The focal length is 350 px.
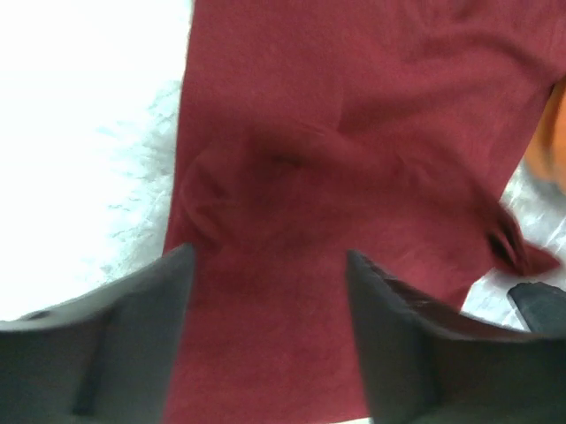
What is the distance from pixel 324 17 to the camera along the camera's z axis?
18.3 cm

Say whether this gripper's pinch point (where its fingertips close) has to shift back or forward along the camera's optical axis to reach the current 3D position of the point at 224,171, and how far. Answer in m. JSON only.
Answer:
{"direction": "forward", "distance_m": 0.031}

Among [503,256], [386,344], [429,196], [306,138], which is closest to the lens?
[386,344]

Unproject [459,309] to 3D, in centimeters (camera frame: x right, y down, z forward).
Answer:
(14.7, 7.9, 28.4)

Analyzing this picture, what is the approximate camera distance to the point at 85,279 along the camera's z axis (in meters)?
0.181

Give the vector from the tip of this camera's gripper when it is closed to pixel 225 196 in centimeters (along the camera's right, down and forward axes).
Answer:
(-2.4, -2.7, 3.6)

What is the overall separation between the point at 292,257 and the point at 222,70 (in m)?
0.113

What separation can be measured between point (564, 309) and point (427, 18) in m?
0.175

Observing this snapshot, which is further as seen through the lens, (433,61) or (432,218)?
(432,218)

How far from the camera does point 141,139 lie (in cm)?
17.4

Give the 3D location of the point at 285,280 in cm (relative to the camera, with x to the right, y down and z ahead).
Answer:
(0.2, 4.1, 21.6)

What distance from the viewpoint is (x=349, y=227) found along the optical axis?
22.0 cm

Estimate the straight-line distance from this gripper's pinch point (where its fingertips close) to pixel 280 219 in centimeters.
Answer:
5.5

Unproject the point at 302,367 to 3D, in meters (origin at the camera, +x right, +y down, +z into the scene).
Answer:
(0.015, 0.105, 0.236)

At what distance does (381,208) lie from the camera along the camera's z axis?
223mm

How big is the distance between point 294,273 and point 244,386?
8.2cm

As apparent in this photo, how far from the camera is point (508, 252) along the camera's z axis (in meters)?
0.277

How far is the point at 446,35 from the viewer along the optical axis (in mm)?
211

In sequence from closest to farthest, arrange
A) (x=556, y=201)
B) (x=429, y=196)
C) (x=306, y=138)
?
(x=306, y=138) → (x=429, y=196) → (x=556, y=201)

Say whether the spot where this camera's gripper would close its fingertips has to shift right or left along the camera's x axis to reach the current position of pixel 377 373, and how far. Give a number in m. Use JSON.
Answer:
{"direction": "right", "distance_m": 0.034}

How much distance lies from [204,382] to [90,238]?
0.361 ft

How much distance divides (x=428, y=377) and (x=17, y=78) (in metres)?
0.190

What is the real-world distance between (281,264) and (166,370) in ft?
0.337

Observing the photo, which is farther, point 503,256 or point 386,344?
point 503,256

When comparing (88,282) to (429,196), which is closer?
(88,282)

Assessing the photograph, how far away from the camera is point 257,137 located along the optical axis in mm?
181

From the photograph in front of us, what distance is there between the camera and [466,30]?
21.5 cm
